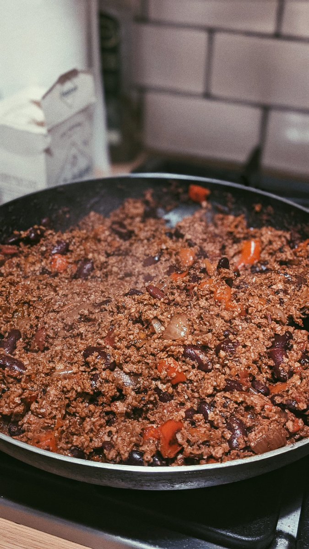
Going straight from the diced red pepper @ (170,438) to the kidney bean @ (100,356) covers 0.057 m.
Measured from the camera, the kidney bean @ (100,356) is 0.386 m away.
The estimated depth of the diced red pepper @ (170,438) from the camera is 0.371 m.
